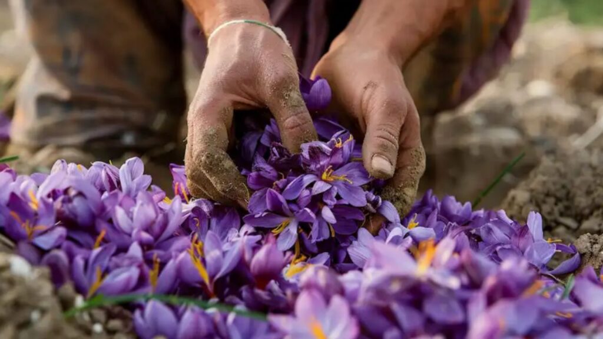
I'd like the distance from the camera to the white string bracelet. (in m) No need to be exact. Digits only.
0.90
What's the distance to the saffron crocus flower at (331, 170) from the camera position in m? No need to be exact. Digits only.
0.79
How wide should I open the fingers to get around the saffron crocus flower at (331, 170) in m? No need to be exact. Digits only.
0.05
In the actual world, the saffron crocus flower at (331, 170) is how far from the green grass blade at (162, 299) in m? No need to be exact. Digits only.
0.18
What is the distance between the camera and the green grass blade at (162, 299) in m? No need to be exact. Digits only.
0.69
